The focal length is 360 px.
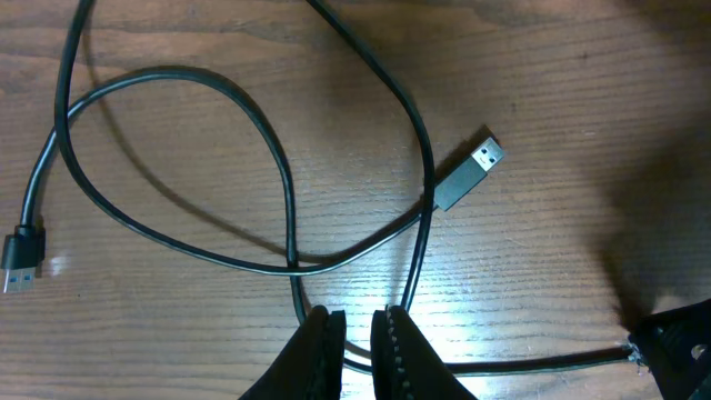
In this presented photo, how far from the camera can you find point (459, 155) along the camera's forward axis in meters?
0.18

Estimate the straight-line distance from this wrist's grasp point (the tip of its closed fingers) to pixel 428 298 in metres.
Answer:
0.10

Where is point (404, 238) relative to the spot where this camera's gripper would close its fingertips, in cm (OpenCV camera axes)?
(2.5, -1.4, 9.0)

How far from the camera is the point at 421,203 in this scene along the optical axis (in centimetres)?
18.1

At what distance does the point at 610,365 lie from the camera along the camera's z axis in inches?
7.44

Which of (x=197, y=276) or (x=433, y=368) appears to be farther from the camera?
(x=197, y=276)

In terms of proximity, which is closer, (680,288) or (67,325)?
(680,288)

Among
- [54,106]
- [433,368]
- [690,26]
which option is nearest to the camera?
[433,368]

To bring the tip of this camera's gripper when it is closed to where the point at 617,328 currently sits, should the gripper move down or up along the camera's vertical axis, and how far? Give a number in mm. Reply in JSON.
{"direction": "down", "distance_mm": 33}

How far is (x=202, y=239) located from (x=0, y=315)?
0.13 meters

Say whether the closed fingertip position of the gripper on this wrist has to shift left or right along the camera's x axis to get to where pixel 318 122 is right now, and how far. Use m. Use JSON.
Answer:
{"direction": "left", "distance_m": 0.019}

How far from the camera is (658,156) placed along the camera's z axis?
17.0 centimetres

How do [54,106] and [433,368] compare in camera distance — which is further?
[54,106]

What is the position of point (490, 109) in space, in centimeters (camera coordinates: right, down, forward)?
(6.3, -4.4, 17.2)

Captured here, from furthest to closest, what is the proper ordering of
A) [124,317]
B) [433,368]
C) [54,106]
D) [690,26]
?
[124,317] > [54,106] > [690,26] > [433,368]

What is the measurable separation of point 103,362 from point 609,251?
0.934 feet

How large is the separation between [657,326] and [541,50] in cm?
14.3

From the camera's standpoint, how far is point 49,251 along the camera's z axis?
0.20 meters

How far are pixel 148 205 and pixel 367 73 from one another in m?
0.13

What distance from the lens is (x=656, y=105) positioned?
0.17 metres

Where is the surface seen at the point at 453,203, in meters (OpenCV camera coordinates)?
(0.047, 0.002, 0.179)

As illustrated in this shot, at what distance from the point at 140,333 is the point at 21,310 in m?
0.07

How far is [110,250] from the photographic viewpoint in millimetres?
196

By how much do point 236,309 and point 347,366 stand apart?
0.07m

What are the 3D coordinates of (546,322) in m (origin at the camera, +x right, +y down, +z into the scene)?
(0.098, 0.064, 0.187)

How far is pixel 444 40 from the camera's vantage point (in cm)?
16.8

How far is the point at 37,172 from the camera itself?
0.19 m
